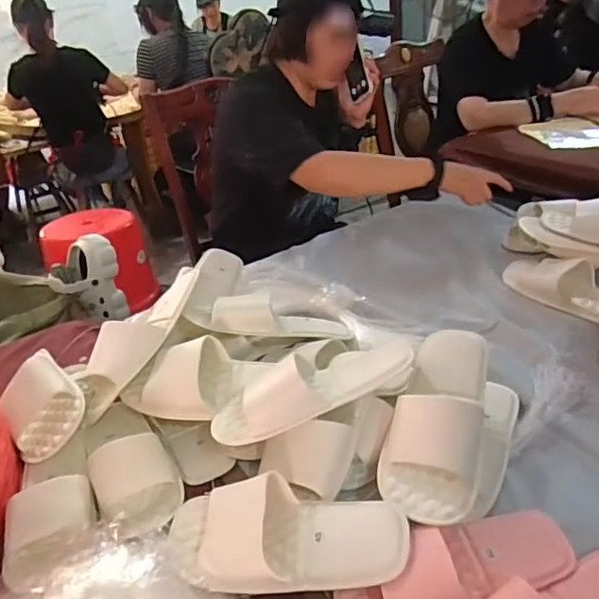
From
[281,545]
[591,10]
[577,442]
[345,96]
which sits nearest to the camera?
[281,545]

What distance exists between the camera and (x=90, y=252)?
1.167 metres

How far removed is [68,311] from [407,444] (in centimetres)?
86.5

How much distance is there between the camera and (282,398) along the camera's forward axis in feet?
2.002

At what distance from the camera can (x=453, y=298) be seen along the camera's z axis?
0.896 meters

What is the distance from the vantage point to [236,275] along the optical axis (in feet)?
3.171

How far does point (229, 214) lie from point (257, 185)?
103mm

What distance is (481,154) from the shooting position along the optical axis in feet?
4.068

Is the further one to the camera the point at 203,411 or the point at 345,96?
the point at 345,96

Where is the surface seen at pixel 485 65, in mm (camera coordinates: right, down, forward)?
(503, -633, 1468)

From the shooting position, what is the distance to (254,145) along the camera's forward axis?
1.218 meters

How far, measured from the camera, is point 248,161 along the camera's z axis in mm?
1221

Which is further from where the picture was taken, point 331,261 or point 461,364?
point 331,261

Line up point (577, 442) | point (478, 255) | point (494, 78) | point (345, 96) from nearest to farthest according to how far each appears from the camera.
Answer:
point (577, 442) < point (478, 255) < point (345, 96) < point (494, 78)

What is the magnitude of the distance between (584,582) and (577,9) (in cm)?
225.0

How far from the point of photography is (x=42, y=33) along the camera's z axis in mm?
1968

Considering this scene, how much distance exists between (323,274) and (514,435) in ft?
1.608

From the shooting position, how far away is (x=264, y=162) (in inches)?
48.52

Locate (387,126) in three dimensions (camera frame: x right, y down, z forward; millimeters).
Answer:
(274, -538, 1682)

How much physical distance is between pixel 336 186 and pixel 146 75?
152.1 cm

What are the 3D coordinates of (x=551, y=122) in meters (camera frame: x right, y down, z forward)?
(0.606, -0.426, 1.303)

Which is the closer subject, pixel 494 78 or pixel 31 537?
pixel 31 537

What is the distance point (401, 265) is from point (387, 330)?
0.234 meters
